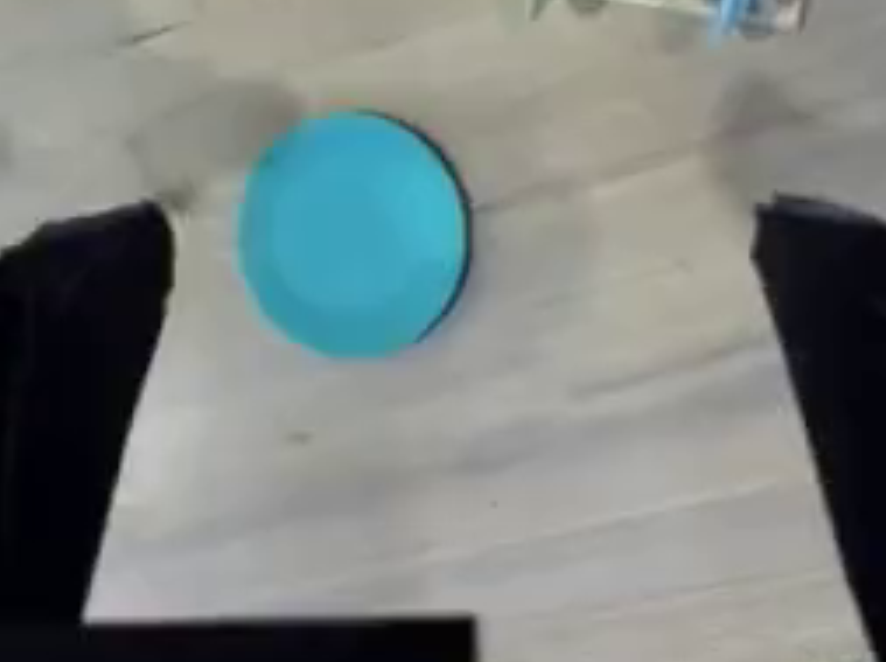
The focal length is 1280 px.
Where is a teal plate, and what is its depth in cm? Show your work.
Position in the image: (351, 215)
Opposite edges: (353, 113), (353, 355)
Span in the image = 355 - 113 = 242 px
Physical span ≈ 11.3 cm
Distance from the camera = focal length · physical span / span in the image = 1280 · 11.3 / 242 = 59.8 cm
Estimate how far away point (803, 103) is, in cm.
54.6
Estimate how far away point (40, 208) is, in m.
0.658
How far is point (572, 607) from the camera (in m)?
0.574
